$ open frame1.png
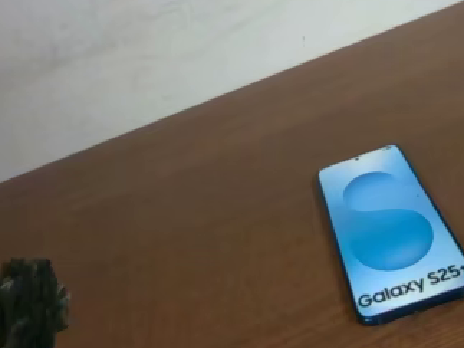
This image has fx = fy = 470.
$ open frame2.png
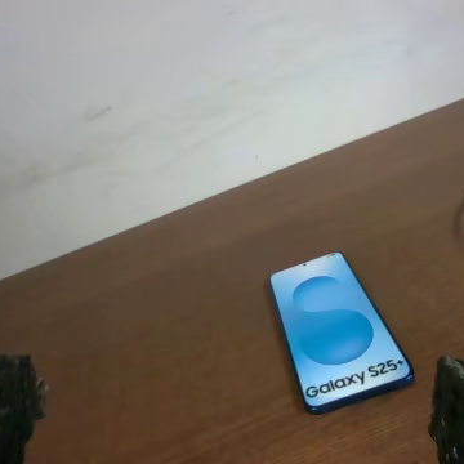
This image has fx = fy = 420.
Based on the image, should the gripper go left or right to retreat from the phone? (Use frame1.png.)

left

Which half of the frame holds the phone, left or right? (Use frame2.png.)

right

